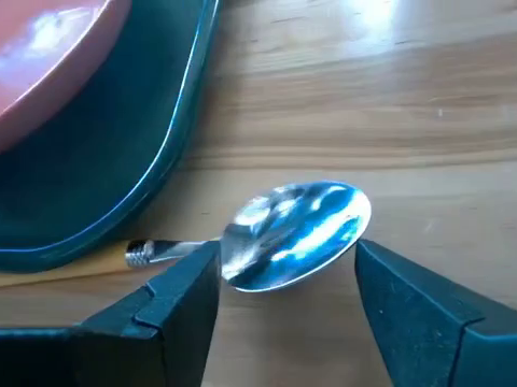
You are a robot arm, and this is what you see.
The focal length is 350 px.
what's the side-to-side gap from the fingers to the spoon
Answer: right 0.1 inches
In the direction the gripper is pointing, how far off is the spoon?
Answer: 0.4 inches
